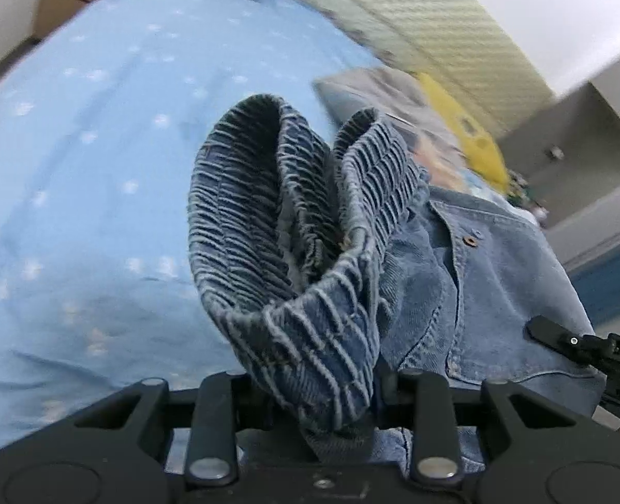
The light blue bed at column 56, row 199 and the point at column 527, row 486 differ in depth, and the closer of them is the point at column 527, row 486.
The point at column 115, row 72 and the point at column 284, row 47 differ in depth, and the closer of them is the point at column 115, row 72.
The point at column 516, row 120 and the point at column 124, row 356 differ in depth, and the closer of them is the point at column 124, row 356.
